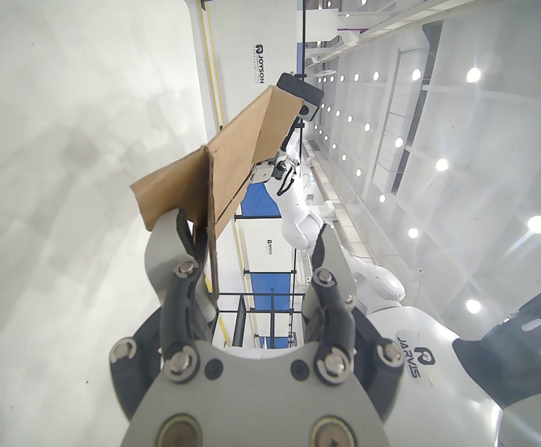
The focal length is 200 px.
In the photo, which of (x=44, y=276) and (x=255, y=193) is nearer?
(x=44, y=276)

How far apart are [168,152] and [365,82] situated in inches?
272.53

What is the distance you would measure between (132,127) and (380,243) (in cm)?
586.6

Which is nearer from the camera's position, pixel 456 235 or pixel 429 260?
pixel 456 235

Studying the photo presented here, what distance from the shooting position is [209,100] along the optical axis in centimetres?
247.9

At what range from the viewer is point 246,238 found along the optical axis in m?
3.78

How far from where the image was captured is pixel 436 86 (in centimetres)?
344.2

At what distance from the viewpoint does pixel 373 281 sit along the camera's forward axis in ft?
1.82

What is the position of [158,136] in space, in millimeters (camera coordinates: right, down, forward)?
(-174, -158, 345)

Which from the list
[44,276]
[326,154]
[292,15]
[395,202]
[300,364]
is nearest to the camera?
[300,364]

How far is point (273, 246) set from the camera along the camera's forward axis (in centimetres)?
375.4

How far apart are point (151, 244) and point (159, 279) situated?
0.02 m

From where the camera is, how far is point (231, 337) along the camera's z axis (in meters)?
3.01

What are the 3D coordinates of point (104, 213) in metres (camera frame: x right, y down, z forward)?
(-0.182, -0.016, 0.233)

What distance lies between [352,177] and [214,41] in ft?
17.33

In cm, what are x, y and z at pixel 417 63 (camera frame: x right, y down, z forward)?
(319.7, -328.3, 374.0)

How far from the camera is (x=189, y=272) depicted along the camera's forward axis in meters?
0.09

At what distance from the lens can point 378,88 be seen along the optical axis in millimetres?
4856

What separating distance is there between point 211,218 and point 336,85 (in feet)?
27.34

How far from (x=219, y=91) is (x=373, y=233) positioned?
4871 mm

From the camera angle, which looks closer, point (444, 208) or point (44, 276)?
point (44, 276)

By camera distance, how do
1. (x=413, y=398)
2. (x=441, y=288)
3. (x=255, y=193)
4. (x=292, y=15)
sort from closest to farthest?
1. (x=413, y=398)
2. (x=292, y=15)
3. (x=255, y=193)
4. (x=441, y=288)

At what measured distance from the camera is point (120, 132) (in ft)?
0.84
